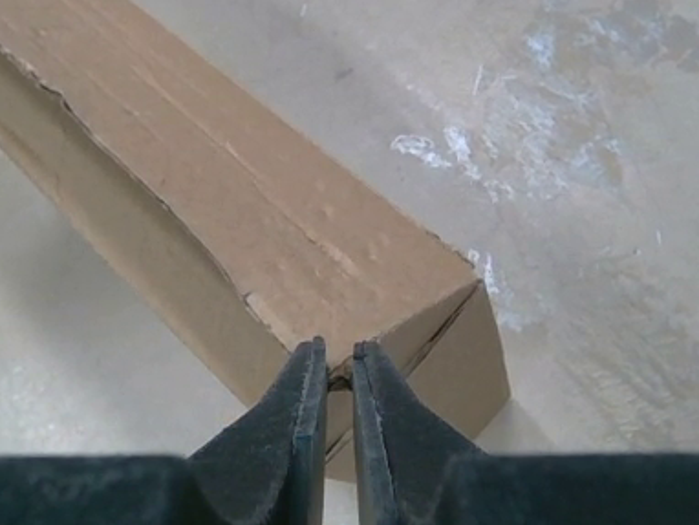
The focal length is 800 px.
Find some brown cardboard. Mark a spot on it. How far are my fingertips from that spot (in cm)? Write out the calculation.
Where the fingertips would meet: at (341, 334), depth ≈ 14.8 cm
Brown cardboard: at (269, 255), depth ≈ 17.2 cm
Ahead = object depth - fingertip depth = 17.2 - 14.8 = 2.4 cm
Right of the fingertips ≈ -1.6 cm
Down from the fingertips ≈ -1.3 cm
Distance = √(ahead² + right² + down²) = √(2.4² + (-1.6)² + (-1.3)²) = 3.2 cm
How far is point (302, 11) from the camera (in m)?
0.466
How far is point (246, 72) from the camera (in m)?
0.456
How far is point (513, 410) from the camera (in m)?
0.353
